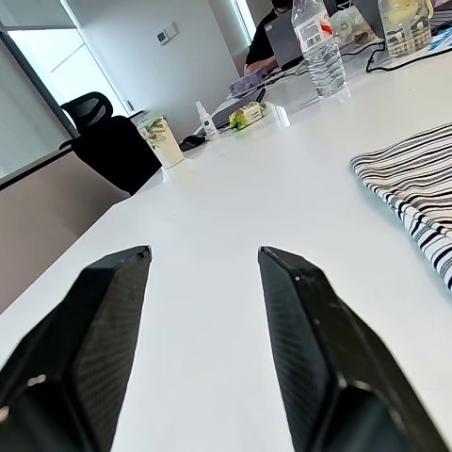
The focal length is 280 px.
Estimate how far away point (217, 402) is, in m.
0.196
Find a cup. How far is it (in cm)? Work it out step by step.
Position in the image: (156, 131)
Edge pixels: (151, 146), (173, 135)
Span in pixels = √((173 − 151)² + (146 − 135)²) = 25 px
Actual span ≈ 7.5 cm
Depth = focal length × actual span / span in pixels = 280 × 7.5 / 25 = 84.0 cm
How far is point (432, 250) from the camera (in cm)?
19.3
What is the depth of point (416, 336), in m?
0.163
